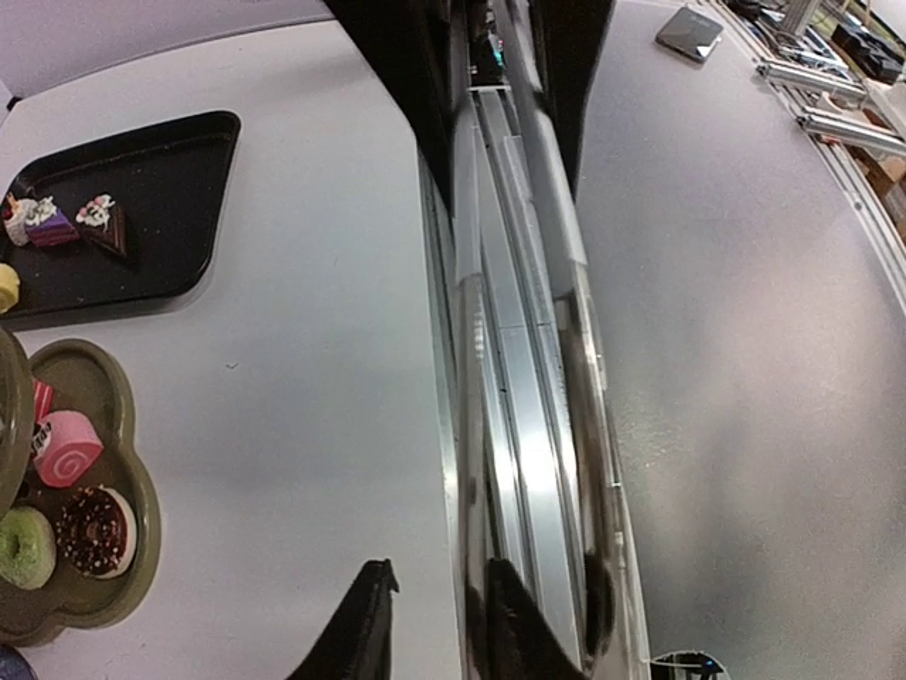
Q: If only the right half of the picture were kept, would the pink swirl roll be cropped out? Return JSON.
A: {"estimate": "yes"}
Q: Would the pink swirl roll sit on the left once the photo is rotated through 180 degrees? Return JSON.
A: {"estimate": "no"}
